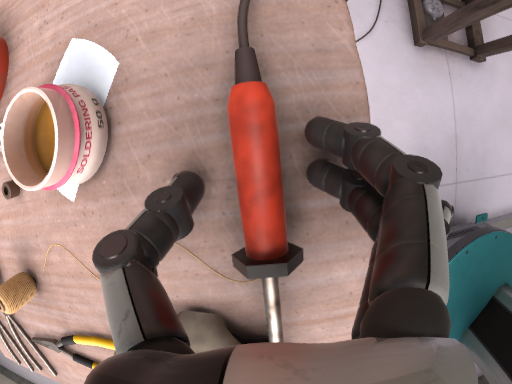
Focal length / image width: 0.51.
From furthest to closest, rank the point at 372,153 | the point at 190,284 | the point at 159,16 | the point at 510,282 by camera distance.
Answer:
the point at 510,282 → the point at 190,284 → the point at 159,16 → the point at 372,153

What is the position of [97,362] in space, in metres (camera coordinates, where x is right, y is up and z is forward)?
(-0.165, -0.177, 0.193)

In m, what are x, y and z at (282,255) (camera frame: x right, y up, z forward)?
(0.013, -0.031, 0.125)

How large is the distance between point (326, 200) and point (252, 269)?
59mm

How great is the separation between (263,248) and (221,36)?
4.57 inches

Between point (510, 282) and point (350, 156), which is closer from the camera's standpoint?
point (350, 156)

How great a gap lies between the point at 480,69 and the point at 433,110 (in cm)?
28.0

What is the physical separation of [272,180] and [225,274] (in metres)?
0.076

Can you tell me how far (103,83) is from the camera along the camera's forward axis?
13.4 centimetres

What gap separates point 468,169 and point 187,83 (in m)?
0.875

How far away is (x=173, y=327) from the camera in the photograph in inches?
2.57

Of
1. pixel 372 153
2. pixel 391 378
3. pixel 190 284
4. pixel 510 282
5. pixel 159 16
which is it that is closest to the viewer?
pixel 391 378

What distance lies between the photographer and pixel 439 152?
0.628m

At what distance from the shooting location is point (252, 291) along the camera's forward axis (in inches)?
6.35

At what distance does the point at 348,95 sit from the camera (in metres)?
0.131

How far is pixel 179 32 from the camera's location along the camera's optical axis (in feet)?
0.413

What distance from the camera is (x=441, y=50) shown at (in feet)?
1.820

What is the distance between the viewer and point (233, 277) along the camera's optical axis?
159 mm

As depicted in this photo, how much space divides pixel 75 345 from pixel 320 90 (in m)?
0.319

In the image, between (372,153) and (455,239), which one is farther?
(455,239)

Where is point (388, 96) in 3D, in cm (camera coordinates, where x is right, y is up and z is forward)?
(35.7, 25.7, 60.3)

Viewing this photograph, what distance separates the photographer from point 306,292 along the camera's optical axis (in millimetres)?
160
